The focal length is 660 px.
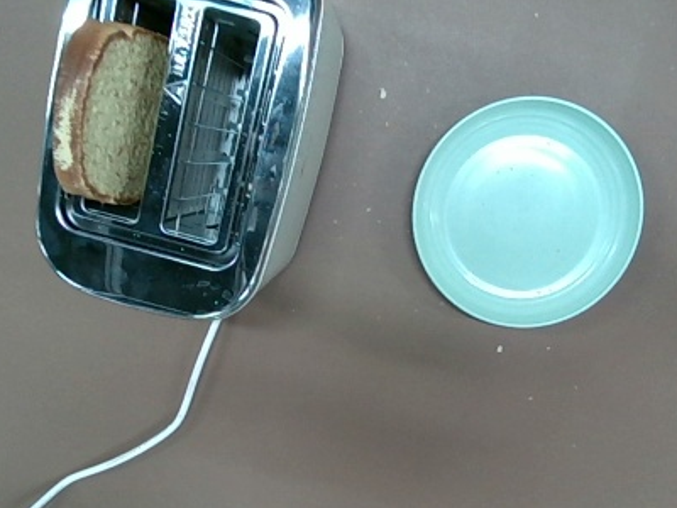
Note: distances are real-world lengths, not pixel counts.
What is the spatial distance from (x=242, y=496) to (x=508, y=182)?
1.311 feet

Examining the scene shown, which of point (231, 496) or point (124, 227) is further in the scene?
point (231, 496)

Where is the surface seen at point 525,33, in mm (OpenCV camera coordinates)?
(159, -186, 564)

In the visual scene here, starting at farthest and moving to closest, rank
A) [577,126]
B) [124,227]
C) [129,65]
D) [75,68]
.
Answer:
[577,126], [124,227], [129,65], [75,68]

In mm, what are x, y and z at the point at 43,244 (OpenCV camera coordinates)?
(-189, -5, 434)

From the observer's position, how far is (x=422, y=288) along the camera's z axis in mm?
601

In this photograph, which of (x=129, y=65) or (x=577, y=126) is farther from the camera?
(x=577, y=126)

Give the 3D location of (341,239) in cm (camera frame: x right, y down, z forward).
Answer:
(0.3, -1.2, 60.1)

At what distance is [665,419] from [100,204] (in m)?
0.530

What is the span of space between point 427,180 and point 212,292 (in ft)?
0.752

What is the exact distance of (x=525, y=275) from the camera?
585 mm

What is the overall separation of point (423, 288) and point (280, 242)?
175mm

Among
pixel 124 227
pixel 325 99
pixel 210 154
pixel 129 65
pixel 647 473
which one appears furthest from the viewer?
pixel 647 473

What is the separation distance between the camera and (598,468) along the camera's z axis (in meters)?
0.611

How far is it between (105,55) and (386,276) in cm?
31.0

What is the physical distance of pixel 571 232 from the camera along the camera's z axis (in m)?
0.576

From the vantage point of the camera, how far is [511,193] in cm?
57.7

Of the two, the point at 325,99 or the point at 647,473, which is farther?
the point at 647,473

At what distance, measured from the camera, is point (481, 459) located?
620mm

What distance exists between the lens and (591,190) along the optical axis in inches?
22.39

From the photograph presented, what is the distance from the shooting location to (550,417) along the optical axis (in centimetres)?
60.8

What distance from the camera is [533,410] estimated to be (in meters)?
0.609

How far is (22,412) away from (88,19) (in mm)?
427
